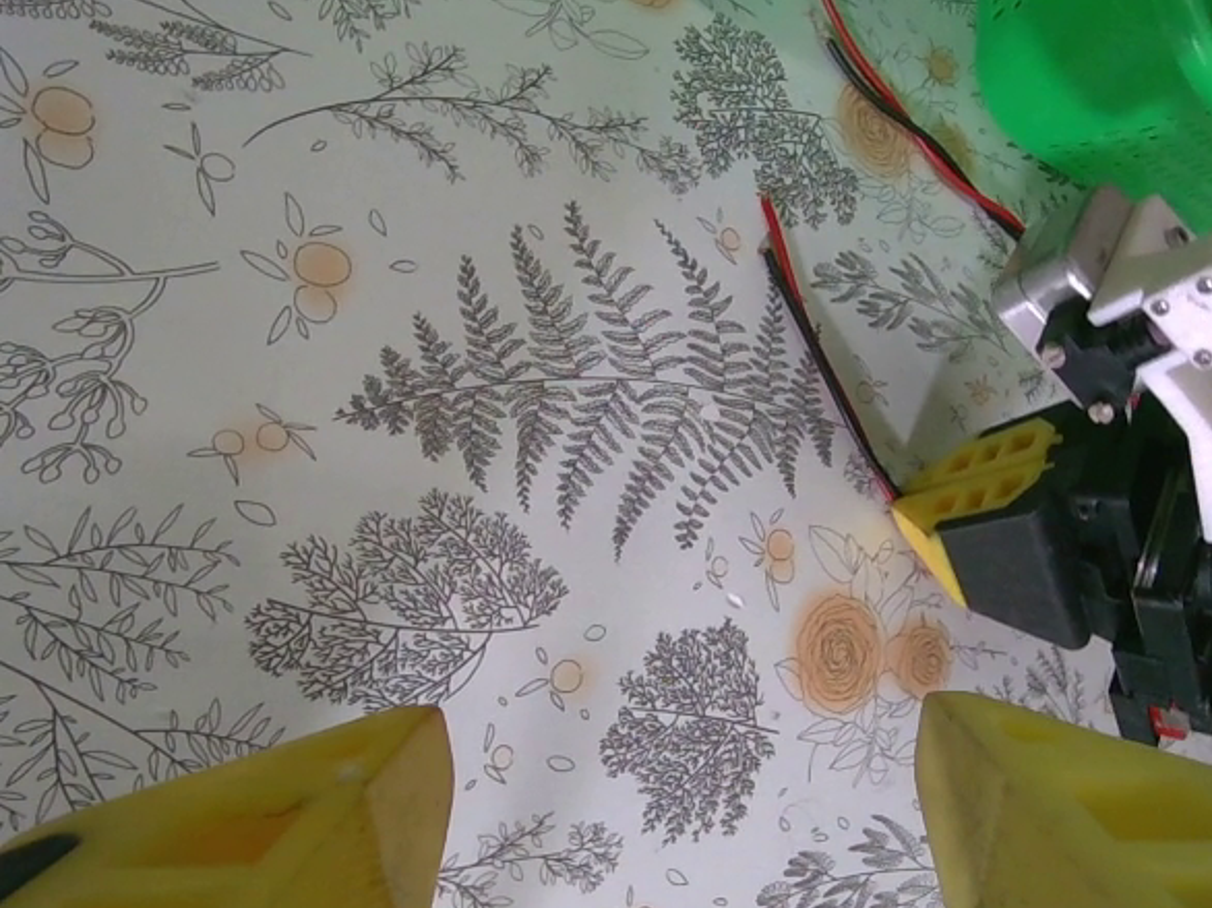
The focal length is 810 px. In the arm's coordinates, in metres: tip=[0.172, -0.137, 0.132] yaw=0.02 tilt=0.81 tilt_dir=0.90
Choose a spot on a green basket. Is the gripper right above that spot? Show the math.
Green basket: at (1109, 75)
Where the gripper would land: (404, 649)
Offset right in the image ≈ 0.219 m
Offset up in the image ≈ 0.187 m
Image right, in the arm's axes = (cos(yaw), sin(yaw)) = (cos(0.02), sin(0.02)) = (1.000, 0.020)
Image up, in the arm's axes = (-sin(yaw), cos(yaw)) = (-0.020, 1.000)
Move = offset right × image right + offset up × image up = 0.219 × (1.000, 0.020) + 0.187 × (-0.020, 1.000) = (0.215, 0.191) m
Goal = tip + move = (0.172, -0.137) + (0.215, 0.191) = (0.387, 0.054) m
Distance to move = √(0.215² + 0.191²) = 0.288 m
Lined up (within 0.02 m)? 0.288 ≥ 0.02, so no
